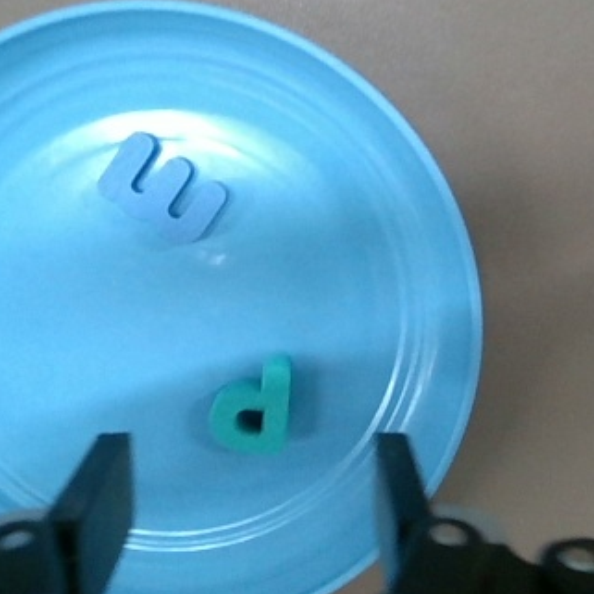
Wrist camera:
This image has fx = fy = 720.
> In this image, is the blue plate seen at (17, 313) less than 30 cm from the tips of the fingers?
yep
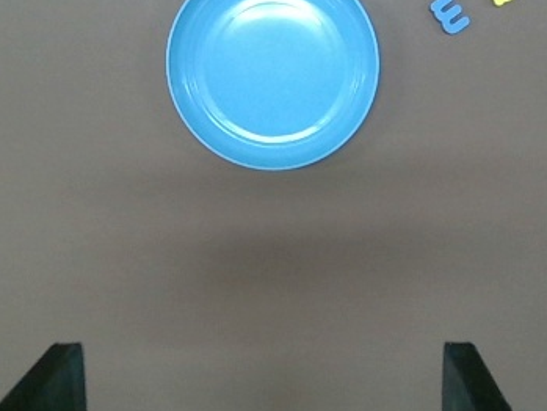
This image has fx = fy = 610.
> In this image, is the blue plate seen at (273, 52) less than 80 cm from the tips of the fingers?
yep
